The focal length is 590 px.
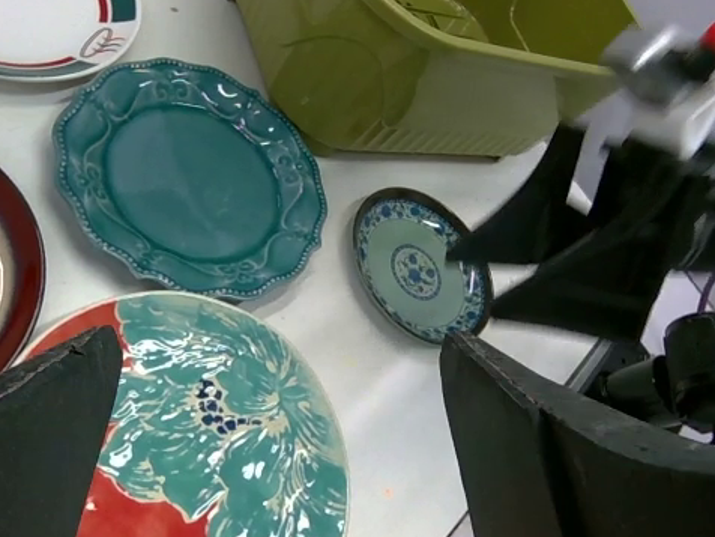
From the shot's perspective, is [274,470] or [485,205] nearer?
[274,470]

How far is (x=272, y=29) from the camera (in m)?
0.483

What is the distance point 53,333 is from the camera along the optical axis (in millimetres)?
314

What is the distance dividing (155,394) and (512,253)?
25.4 cm

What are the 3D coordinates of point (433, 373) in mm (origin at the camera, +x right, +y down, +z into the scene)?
(61, 86, 489)

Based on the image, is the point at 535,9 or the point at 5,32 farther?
the point at 535,9

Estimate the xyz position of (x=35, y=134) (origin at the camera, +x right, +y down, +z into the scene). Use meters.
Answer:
(-0.220, -0.091, 0.382)

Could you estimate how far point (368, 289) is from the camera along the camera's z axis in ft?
1.555

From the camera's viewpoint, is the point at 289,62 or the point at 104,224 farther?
the point at 289,62

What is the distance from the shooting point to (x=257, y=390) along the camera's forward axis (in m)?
0.382

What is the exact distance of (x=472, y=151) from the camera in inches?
23.44

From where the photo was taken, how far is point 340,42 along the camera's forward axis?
1.381 feet

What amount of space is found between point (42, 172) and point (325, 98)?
8.39 inches

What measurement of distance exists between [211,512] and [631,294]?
0.871ft

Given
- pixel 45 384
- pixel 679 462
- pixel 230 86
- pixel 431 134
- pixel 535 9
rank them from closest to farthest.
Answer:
pixel 679 462, pixel 45 384, pixel 230 86, pixel 431 134, pixel 535 9

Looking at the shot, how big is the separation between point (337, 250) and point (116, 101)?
204 mm

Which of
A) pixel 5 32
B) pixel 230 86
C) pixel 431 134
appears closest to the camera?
pixel 5 32

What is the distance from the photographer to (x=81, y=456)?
0.397ft

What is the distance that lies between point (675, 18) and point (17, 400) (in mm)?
769

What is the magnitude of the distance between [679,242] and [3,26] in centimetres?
45.4

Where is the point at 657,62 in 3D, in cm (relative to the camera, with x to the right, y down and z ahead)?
(15.8, -10.9, 32.8)

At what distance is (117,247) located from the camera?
358 mm

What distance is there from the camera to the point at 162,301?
35.9cm
